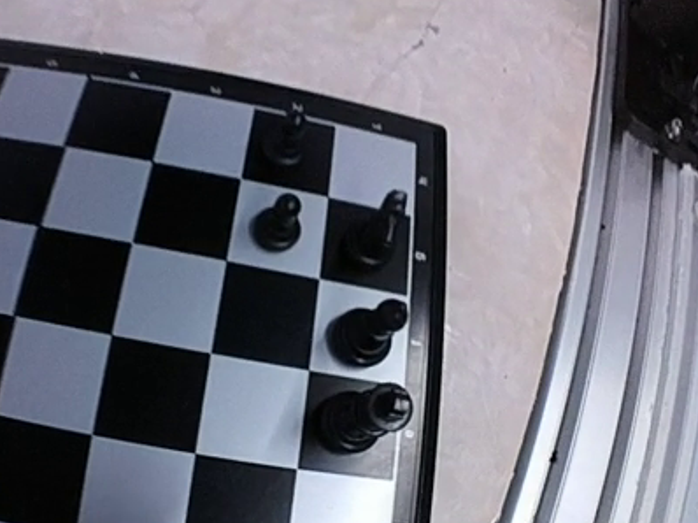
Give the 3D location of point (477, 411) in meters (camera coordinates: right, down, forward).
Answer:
(0.049, 0.055, 0.225)

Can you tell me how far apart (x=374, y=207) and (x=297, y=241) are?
33 millimetres

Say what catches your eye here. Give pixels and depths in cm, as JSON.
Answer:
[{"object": "flat black-and-pale-grey chequered board", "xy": [34, 385], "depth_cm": 16.6}]

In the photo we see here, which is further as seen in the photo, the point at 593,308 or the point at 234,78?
the point at 593,308

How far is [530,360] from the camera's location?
9.48 inches

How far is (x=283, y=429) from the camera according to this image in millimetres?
185

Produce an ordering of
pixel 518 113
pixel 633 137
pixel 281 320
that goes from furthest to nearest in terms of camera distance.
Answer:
pixel 633 137
pixel 518 113
pixel 281 320

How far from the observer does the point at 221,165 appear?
21.3cm

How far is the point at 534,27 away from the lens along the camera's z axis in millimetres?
321

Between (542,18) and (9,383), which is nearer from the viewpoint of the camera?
(9,383)

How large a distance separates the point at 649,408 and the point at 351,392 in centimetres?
14.9

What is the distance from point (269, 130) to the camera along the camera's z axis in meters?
0.223

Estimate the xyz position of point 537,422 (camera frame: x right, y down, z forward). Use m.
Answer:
(0.075, 0.062, 0.232)

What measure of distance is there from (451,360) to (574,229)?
3.81 inches

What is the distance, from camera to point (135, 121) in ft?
0.687

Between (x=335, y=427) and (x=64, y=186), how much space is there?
119 mm

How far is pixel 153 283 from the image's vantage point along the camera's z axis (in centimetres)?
19.0

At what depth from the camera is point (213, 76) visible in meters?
0.226
